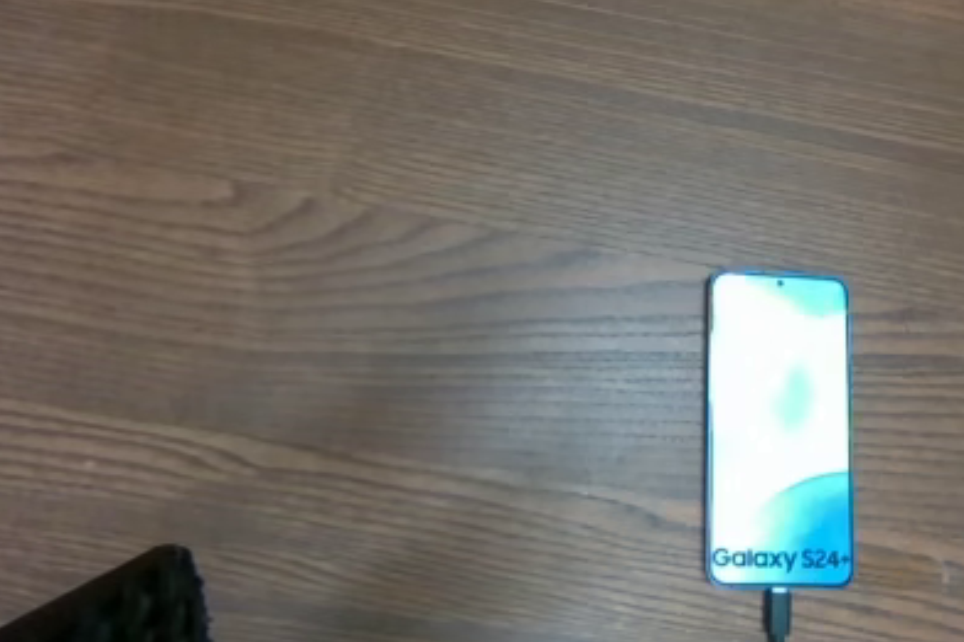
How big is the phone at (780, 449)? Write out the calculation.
True span ≈ 15.6 cm
Edges: (780, 274), (780, 586)
Span in the image = 586 − 274 = 312 px
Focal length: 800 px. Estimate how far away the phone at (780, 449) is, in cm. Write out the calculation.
Depth = focal length × true span / span in the image = 800 × 15.6 / 312 = 40.0 cm
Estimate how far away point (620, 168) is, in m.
0.42
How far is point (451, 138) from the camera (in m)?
0.41
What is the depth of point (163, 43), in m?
0.40
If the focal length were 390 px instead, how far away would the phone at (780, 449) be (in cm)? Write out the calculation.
Depth = focal length × true span / span in the image = 390 × 15.6 / 312 = 19.5 cm
